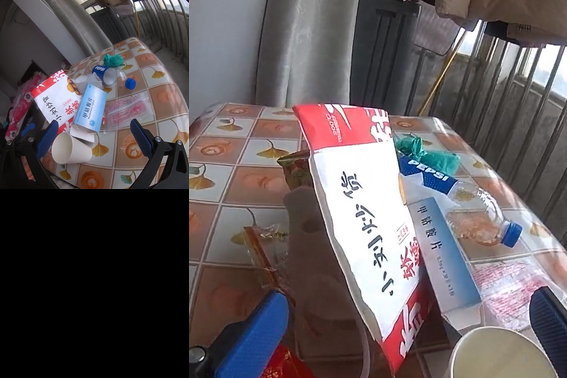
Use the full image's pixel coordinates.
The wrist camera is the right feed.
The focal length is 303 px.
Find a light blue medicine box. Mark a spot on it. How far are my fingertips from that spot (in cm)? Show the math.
Where the fingertips would meet: at (409, 288), depth ≈ 13.1 cm
Light blue medicine box: at (448, 255), depth ≈ 24.1 cm
Forward = object depth − fingertip depth = 24.1 − 13.1 = 11.0 cm
Right of the fingertips ≈ 3.1 cm
Down from the fingertips ≈ 0.2 cm
Distance = √(forward² + right² + down²) = √(11.0² + 3.1² + 0.2²) = 11.4 cm
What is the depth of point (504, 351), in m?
0.179
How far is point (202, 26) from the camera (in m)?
0.683
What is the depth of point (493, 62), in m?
1.541
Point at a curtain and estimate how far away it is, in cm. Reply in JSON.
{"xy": [310, 5], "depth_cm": 77.2}
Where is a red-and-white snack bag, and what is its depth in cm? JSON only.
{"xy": [367, 226], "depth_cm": 18.0}
